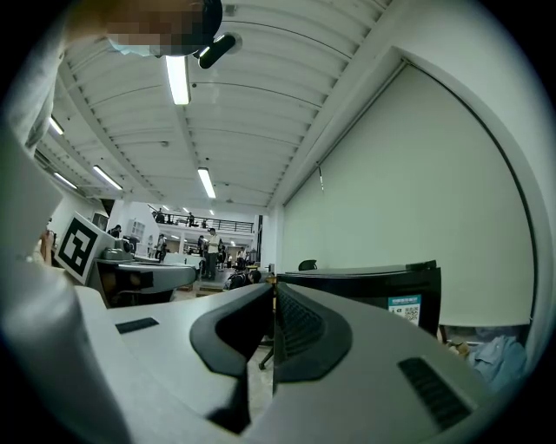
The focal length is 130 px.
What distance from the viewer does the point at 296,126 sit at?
169.6 centimetres

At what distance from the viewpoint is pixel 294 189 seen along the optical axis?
109.93 inches

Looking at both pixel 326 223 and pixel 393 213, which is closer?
pixel 393 213

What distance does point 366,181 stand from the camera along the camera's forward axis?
1.096 meters

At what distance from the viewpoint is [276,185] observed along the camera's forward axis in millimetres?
3239

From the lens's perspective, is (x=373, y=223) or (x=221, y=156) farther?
(x=221, y=156)

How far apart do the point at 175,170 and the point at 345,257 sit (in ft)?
12.119

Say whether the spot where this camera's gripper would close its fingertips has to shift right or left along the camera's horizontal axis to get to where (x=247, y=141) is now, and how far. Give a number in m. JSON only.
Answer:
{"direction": "left", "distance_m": 0.514}

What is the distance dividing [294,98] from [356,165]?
44.51 inches

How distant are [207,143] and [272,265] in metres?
3.041

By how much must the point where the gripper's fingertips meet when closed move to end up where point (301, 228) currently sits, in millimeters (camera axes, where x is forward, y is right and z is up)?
(2312, 427, -115)

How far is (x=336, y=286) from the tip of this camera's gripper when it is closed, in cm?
21.5

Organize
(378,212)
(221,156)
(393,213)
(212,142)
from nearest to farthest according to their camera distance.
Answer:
(393,213) < (378,212) < (212,142) < (221,156)

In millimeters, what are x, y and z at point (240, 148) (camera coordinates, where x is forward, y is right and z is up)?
(2114, -676, 1255)

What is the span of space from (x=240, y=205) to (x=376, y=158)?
11.985ft

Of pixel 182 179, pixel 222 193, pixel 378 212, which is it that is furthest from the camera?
pixel 222 193

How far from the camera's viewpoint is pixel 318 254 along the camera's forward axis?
177.5 cm

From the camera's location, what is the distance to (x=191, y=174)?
8.882 feet

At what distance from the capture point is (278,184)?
3.193 meters

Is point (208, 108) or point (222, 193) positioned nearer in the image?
point (208, 108)

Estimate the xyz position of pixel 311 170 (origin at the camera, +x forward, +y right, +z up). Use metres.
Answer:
(2.168, 0.572, 0.855)

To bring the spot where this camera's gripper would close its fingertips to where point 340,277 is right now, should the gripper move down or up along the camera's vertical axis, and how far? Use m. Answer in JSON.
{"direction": "down", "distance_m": 0.071}

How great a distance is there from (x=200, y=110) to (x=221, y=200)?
278.9cm

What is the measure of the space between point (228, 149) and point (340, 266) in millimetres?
2513

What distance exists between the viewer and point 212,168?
2579mm

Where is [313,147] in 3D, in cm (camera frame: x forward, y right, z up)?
(174.3, 50.5, 104.5)

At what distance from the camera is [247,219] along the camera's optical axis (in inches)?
173.32
